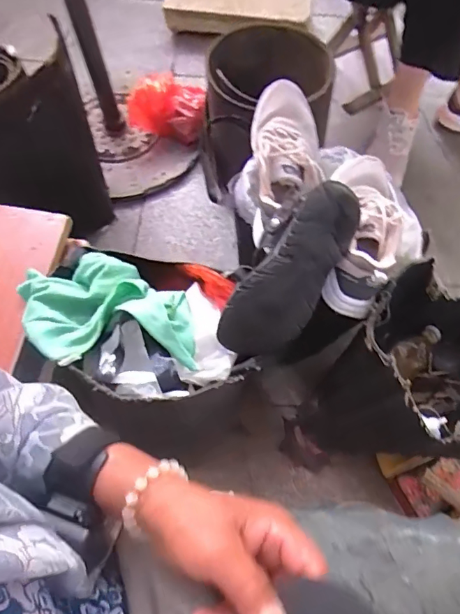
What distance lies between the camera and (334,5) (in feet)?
4.582

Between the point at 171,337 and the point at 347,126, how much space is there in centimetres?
80.6

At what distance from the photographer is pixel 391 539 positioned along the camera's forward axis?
11.84 inches

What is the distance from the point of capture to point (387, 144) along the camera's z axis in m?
1.005

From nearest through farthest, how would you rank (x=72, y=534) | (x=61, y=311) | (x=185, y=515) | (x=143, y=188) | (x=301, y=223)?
(x=185, y=515) < (x=72, y=534) < (x=301, y=223) < (x=61, y=311) < (x=143, y=188)

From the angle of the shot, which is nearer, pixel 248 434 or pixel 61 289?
pixel 61 289

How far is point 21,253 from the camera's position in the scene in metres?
0.742

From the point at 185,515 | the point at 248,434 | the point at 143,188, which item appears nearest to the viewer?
the point at 185,515

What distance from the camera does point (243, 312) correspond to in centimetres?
57.6

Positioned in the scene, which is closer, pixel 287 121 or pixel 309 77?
pixel 287 121

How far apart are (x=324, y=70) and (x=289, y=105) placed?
0.741ft

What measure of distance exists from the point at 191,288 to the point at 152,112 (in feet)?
2.013

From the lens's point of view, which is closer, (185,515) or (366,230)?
(185,515)

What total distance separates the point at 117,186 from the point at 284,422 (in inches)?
26.71

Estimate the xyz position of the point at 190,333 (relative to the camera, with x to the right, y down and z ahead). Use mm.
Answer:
(-49, 41, 596)

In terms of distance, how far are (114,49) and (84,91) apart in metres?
0.235

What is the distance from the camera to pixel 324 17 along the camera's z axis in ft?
4.341

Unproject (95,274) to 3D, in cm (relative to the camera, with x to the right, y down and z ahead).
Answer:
(-18.3, -3.7, 66.2)

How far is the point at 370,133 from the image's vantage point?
3.434 feet

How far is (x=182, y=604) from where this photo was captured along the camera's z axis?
279 millimetres

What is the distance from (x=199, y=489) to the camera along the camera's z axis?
0.271 meters

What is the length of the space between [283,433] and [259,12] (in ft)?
3.417

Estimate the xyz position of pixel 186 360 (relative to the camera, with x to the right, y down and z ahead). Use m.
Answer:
(-0.055, 0.076, 0.582)
